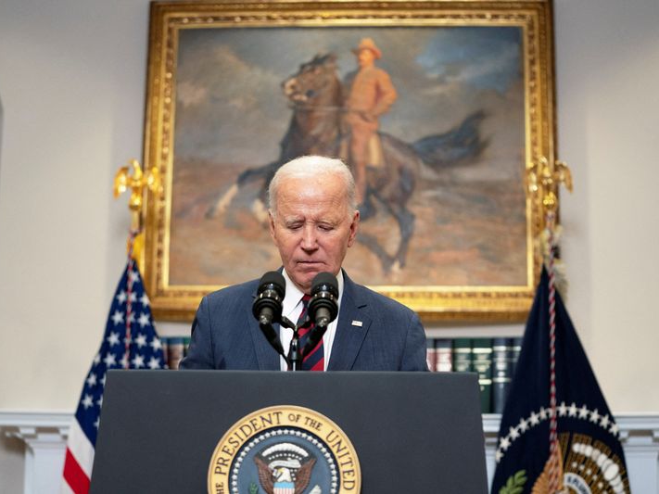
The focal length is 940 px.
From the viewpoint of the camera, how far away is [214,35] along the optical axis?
614 centimetres

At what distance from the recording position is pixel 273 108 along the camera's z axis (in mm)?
6051

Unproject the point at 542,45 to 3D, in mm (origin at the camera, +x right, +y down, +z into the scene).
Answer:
(1362, -1285, 5994)

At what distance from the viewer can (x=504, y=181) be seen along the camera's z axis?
5.92 metres

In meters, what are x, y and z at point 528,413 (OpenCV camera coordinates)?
(1.12, 0.94, 5.28)

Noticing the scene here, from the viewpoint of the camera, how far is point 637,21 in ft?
19.8

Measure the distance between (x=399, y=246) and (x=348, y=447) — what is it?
4.09 metres

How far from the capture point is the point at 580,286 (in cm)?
580

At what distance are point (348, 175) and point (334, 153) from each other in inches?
119

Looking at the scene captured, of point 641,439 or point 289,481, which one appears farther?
point 641,439

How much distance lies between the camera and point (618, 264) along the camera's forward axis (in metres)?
5.81

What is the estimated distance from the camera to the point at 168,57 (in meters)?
6.07

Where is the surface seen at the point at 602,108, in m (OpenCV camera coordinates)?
(1.74, -0.88, 5.98)

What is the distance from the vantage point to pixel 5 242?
5.97m

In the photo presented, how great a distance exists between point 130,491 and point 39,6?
5059 mm

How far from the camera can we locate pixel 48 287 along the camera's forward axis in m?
5.91

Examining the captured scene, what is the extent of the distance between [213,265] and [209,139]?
83cm

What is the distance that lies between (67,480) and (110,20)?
2.96 m

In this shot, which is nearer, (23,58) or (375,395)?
(375,395)

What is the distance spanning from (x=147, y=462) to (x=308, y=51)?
14.9 ft

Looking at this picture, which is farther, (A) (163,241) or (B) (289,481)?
(A) (163,241)
